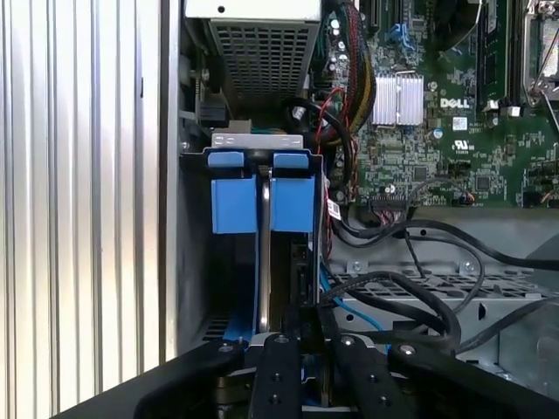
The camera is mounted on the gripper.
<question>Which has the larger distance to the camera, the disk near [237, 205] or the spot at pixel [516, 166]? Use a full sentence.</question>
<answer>Given the disk near [237, 205] and the spot at pixel [516, 166], the farther one from the lens is the spot at pixel [516, 166].</answer>
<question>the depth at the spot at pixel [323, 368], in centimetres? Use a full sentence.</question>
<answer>The range from the camera to the spot at pixel [323, 368] is 10.7 centimetres.</answer>
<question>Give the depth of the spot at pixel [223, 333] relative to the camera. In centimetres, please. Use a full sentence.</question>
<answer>In camera coordinates, the spot at pixel [223, 333] has a depth of 22.2 centimetres.</answer>
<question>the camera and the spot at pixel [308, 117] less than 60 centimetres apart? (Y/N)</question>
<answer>Y</answer>
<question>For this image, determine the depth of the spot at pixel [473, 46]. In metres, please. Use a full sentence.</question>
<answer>Relative to the camera, the spot at pixel [473, 46] sits at a depth of 0.306 metres.</answer>
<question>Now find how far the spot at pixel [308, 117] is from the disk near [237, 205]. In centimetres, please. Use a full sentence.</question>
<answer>The disk near [237, 205] and the spot at pixel [308, 117] are 14.3 centimetres apart.</answer>
